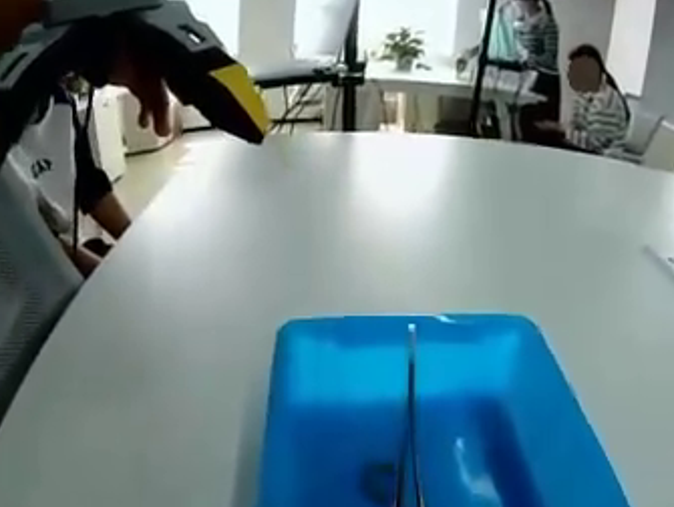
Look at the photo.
### Say the depth of the surface at x=284, y=71.
That's 0.849 m.

### Say the depth of the container at x=550, y=473.
That's 0.143 m.

### Say the depth of the surface at x=510, y=89.
That's 2.033 m.

### Say the depth of the surface at x=101, y=312.
That's 0.299 m.

### Say the depth of the surface at x=310, y=324.
That's 0.190 m.

### Say the depth of the surface at x=506, y=123.
That's 2.192 m.

### Could you estimate how much farther the surface at x=453, y=3 is from the camera than the surface at x=443, y=310?
The surface at x=453, y=3 is 3.229 m farther back.

